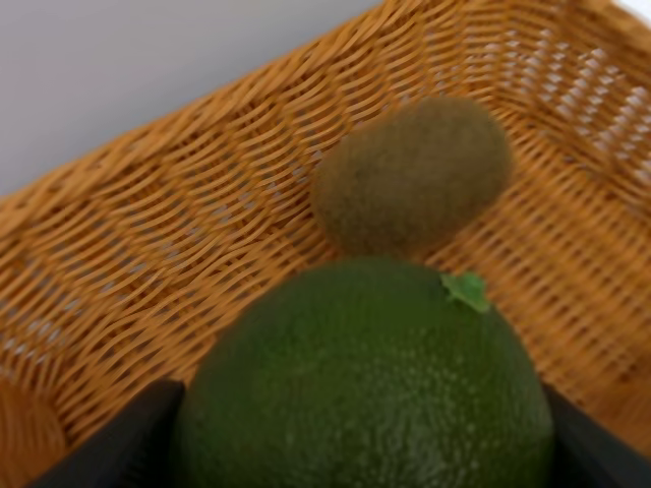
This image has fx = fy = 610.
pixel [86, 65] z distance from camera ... 22 cm.
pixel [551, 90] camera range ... 27 cm.
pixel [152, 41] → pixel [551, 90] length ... 17 cm.
